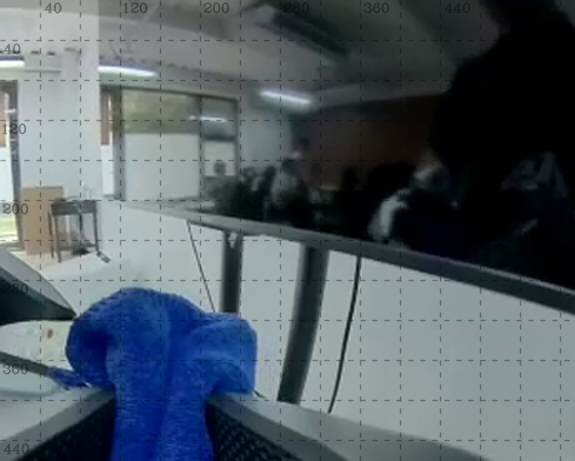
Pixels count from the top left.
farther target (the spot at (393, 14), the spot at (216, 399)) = spot at (393, 14)
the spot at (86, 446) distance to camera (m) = 0.06
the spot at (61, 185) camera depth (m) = 3.21
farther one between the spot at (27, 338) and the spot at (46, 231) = spot at (46, 231)
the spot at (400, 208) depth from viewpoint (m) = 0.26
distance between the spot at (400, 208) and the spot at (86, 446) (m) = 0.26
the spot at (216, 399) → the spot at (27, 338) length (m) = 0.13
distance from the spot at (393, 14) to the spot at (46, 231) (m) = 4.34
